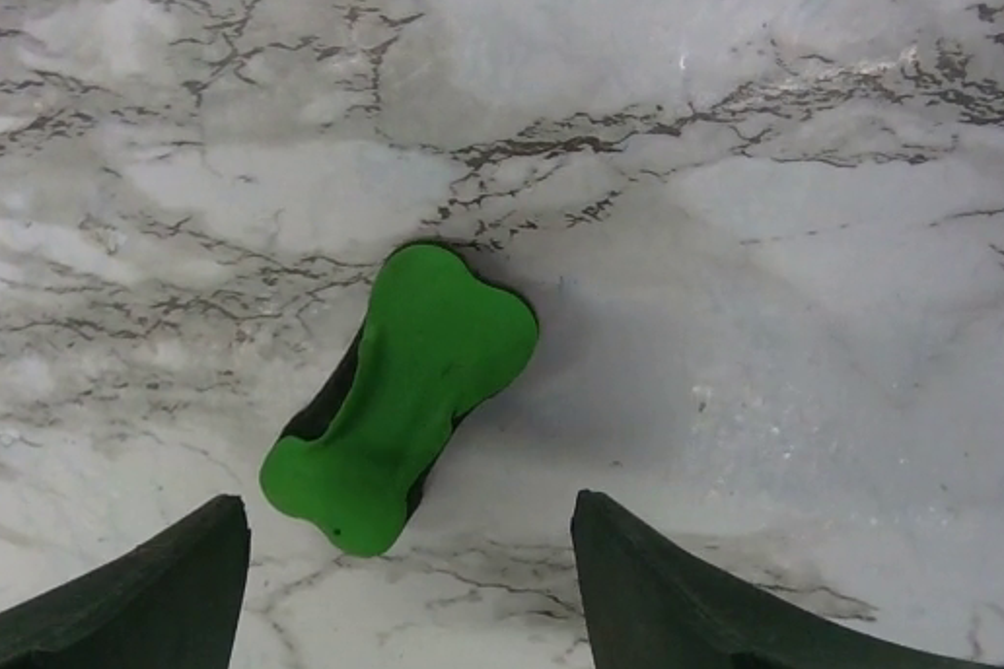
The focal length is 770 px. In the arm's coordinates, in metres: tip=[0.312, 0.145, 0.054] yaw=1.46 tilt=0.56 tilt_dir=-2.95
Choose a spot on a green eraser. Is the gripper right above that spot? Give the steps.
Green eraser: at (444, 341)
Going straight down, the gripper lands at: (428, 471)
Offset right in the picture ≈ 0.004 m
Offset up in the picture ≈ 0.031 m
Picture right, in the arm's axes = (cos(yaw), sin(yaw)) = (cos(1.46), sin(1.46)) = (0.111, 0.994)
Picture up, in the arm's axes = (-sin(yaw), cos(yaw)) = (-0.994, 0.111)
Move = offset right × picture right + offset up × picture up = 0.004 × (0.111, 0.994) + 0.031 × (-0.994, 0.111) = (-0.030, 0.007) m
New position = tip + move = (0.312, 0.145) + (-0.030, 0.007) = (0.282, 0.152) m
Distance to move = √((-0.030)² + 0.007²) = 0.031 m
Lined up (within 0.02 m)? 0.031 ≥ 0.02, so no
